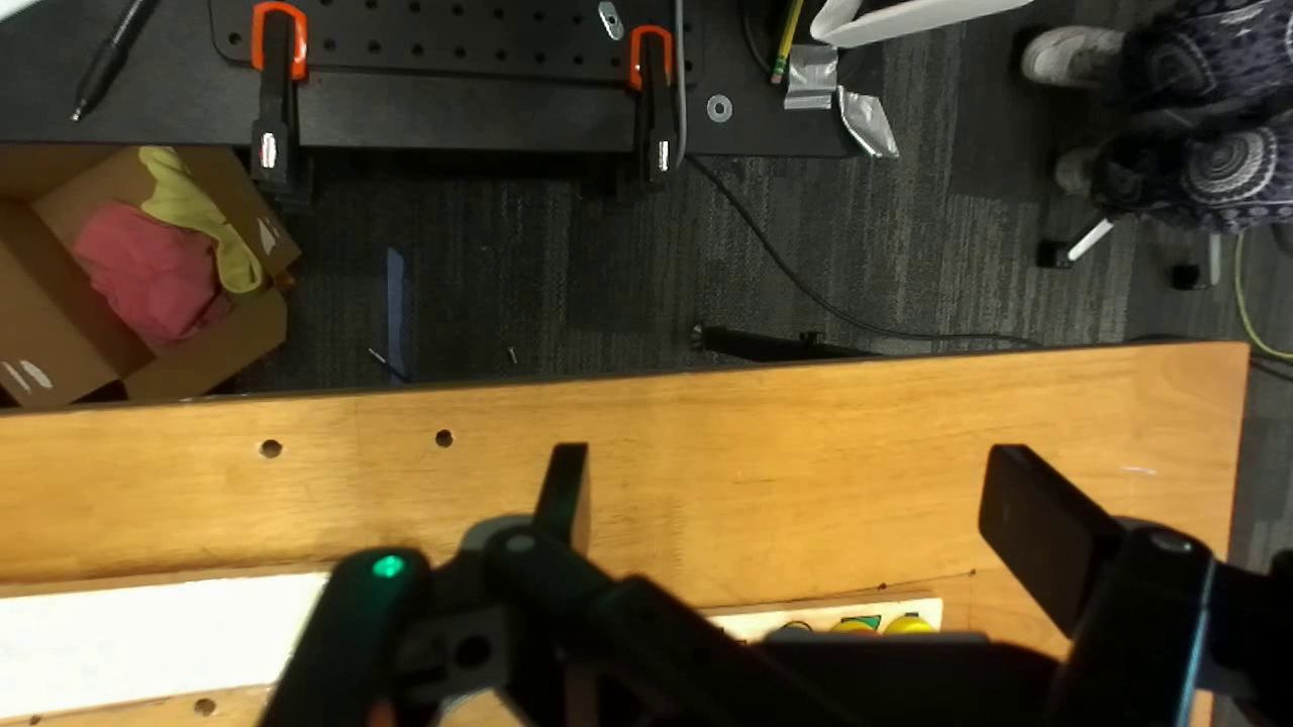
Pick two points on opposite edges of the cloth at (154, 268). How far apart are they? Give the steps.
Real size ≈ 15.5 cm
Edge pixels: (113, 310), (192, 231)
Size in the image = √((192 − 113)² + (310 − 231)²) = 112 px
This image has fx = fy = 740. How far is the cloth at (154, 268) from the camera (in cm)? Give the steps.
Distance from the camera = focal length × real size ÷ size in the image = 740 × 15.5 ÷ 112 = 102.4 cm
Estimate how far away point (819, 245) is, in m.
1.534
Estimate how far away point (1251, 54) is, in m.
1.139
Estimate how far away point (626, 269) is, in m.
1.402
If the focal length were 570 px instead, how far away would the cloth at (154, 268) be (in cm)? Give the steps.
Distance from the camera = focal length × real size ÷ size in the image = 570 × 15.5 ÷ 112 = 78.9 cm
